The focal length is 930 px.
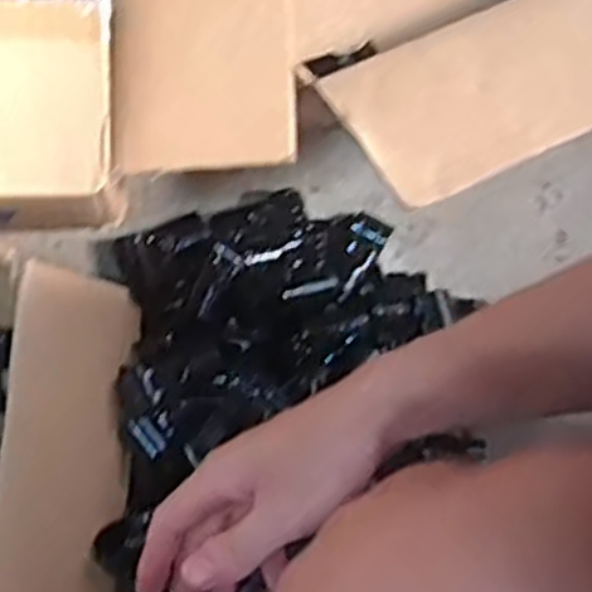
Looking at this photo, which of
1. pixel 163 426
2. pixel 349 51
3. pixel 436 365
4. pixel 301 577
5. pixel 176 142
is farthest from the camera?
pixel 349 51

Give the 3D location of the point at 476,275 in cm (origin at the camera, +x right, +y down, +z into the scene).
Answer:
(15.0, -1.9, 81.8)

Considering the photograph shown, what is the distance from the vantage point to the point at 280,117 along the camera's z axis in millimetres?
635

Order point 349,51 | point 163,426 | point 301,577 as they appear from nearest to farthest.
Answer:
1. point 301,577
2. point 163,426
3. point 349,51

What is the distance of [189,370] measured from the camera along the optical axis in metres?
0.705

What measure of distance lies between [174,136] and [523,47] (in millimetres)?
257

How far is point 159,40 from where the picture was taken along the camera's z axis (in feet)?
2.188

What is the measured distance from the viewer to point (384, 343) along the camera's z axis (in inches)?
29.38

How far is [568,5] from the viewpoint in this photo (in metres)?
0.687

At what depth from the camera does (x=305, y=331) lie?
748 millimetres

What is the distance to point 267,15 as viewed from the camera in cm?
65.3

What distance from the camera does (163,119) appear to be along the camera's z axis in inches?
25.72

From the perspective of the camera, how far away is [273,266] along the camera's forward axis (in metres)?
0.763

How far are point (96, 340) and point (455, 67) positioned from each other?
33.4 cm

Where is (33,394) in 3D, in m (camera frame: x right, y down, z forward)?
(-0.187, 0.071, 0.650)

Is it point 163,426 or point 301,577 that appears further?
point 163,426

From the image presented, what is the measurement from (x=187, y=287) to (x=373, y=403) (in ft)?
1.023

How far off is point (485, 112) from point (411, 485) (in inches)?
12.82

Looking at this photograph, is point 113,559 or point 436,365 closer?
point 436,365

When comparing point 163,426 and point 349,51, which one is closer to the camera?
point 163,426

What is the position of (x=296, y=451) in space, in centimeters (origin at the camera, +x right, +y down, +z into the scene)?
(-0.1, 7.7, 47.8)

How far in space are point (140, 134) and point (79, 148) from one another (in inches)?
1.77

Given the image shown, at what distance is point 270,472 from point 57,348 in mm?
255
